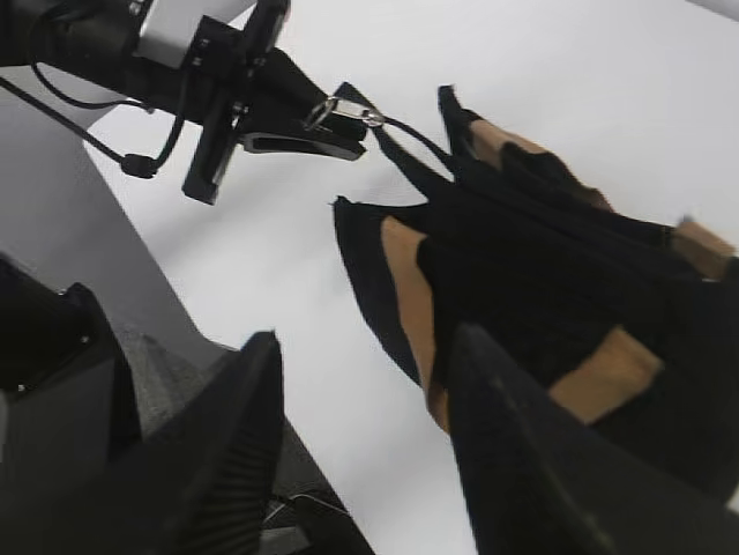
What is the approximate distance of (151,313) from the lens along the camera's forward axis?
1.135 meters

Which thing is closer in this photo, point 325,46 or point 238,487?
point 238,487

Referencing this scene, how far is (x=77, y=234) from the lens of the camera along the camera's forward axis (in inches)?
35.97

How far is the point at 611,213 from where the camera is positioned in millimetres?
271

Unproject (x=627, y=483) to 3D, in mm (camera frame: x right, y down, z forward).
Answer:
(30, 27, 68)

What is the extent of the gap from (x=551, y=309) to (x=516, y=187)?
0.220 ft

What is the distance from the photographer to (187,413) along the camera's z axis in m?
0.085

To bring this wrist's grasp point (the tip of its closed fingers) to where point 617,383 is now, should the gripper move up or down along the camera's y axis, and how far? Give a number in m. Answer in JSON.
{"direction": "down", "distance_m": 0.029}

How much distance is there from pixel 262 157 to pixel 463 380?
58.7 centimetres

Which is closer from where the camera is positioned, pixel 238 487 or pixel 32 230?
pixel 238 487

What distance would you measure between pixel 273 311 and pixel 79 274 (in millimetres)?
586

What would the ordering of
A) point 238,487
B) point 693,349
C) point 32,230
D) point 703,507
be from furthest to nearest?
point 32,230
point 693,349
point 238,487
point 703,507

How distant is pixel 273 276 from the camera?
56.4 cm

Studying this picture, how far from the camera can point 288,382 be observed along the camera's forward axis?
0.498 metres

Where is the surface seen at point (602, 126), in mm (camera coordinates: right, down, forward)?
(210, -118, 521)

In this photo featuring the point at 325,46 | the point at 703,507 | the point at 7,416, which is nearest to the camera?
the point at 703,507

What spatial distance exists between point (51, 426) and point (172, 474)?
21.78 inches

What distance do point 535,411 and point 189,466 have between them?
0.050 metres

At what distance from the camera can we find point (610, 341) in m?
0.241

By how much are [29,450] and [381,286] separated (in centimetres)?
39.4

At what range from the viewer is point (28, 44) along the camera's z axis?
35.8cm

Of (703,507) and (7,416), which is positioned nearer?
(703,507)

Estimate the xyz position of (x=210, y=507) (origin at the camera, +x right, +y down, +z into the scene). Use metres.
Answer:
(-0.019, 0.030, 0.068)

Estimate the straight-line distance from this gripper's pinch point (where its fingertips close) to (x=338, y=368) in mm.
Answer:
374

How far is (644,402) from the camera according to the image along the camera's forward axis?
0.805ft

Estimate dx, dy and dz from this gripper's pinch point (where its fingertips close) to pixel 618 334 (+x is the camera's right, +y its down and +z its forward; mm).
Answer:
(105, 8, 119)

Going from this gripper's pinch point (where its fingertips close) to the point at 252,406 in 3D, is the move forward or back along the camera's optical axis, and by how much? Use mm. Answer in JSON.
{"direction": "back", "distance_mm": 29}
